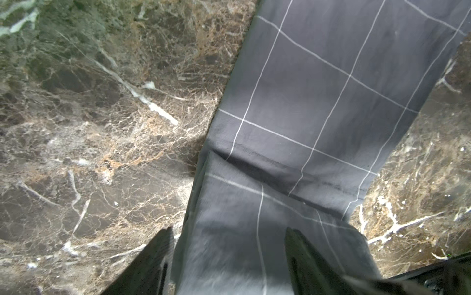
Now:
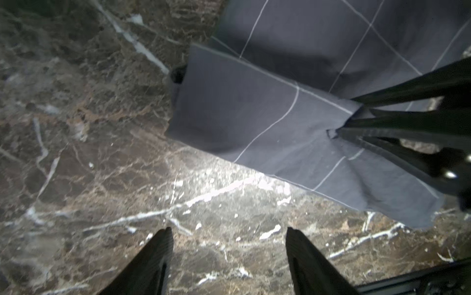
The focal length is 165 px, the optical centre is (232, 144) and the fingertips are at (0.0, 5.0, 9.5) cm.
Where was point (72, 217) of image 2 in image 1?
[101, 247]
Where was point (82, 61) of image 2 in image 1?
[107, 122]
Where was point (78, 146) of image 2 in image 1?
[105, 189]
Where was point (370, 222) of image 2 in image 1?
[364, 230]
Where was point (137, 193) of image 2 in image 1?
[155, 223]
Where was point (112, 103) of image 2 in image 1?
[132, 152]
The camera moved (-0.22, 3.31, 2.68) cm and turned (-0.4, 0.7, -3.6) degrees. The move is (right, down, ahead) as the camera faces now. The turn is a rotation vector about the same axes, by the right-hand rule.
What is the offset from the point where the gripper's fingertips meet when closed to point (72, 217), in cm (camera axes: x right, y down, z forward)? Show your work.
In image 1: (101, 247)
Lens distortion: small, but non-square pixels can throw off triangulation
Depth by eye ~ 16.4 cm
Right of the camera ~ -16.0 cm
Down from the camera ~ 6.8 cm
Offset = (right, down, depth) - fingertips = (-16.0, 6.8, 16.4) - (0.0, 5.0, 9.5) = (-16.0, 1.8, 6.9) cm
Between the fingers? no
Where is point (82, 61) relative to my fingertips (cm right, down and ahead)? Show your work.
In image 1: (107, 122)
Lens distortion: small
Corrected for the turn = (107, 122) rotated by (0.4, -0.7, 3.6) degrees = (105, 113)
Parallax in y = 113 - 61 = 52 px
Pixels from centre = 113 - 144 = -31 px
Depth = (focal length * move down - pixels from centre * move ahead) / parallax = (165 * 3.31 - (-31) * 2.68) / 52 = (546.15 - (-83.08)) / 52 = 629.23 / 52 = 12.1 cm
Right of the camera ~ -11.0 cm
Down from the camera ~ -5.7 cm
Offset = (right, down, depth) - fingertips = (-11.0, -5.7, 12.1) - (0.0, 5.0, 9.5) = (-11.0, -10.7, 2.6) cm
Between the fingers? no
